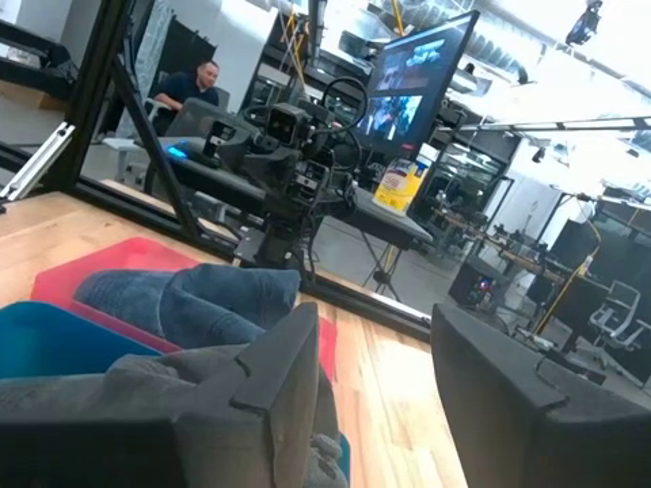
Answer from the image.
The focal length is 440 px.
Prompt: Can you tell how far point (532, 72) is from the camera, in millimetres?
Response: about 4033 millimetres

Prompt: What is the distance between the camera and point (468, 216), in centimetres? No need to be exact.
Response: about 463 centimetres

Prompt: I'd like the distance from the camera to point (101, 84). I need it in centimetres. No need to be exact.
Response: about 70 centimetres

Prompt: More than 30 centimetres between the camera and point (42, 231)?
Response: yes

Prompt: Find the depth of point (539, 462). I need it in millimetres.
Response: about 60 millimetres

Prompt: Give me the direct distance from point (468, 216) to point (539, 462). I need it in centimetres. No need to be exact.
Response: about 482 centimetres

